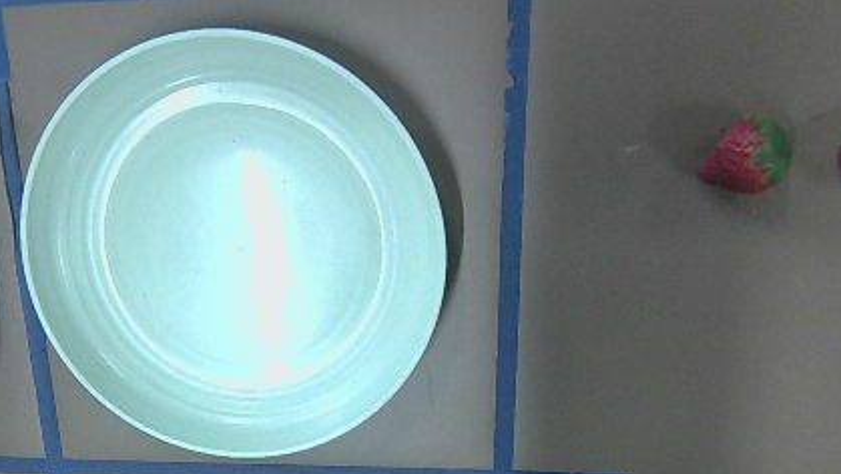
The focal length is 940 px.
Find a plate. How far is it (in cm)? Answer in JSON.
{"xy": [235, 244], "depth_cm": 44.6}
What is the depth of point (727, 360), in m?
0.443
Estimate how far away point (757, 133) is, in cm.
38.4
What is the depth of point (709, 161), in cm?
40.3
